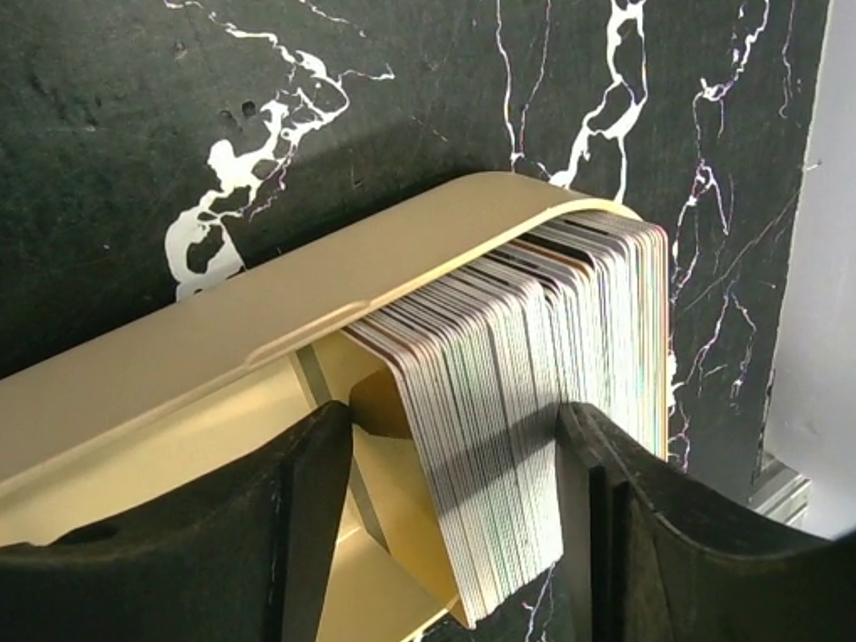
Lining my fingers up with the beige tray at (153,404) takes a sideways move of 5 centimetres to the left.
